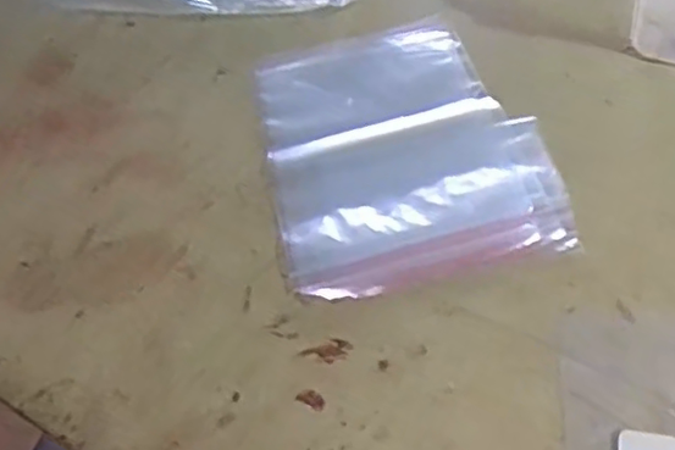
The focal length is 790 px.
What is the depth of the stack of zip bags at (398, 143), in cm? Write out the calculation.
Endpoints: (277, 221), (552, 159)
Physical size ≈ 16.8 cm
Size in pixels = √((552 - 277)² + (221 - 159)²) = 282 px
Depth = focal length · physical size / size in pixels = 790 · 16.8 / 282 = 47.1 cm
